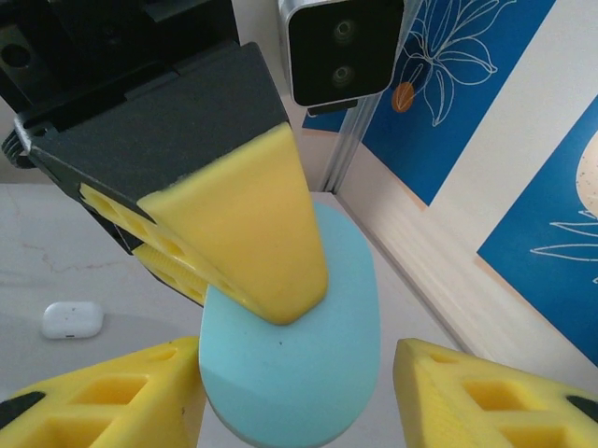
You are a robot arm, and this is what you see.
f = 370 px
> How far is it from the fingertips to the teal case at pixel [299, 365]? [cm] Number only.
1.9
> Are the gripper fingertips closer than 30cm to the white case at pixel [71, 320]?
No.
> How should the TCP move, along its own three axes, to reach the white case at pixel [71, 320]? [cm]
25.6 left, 20.6 down, 24.3 forward
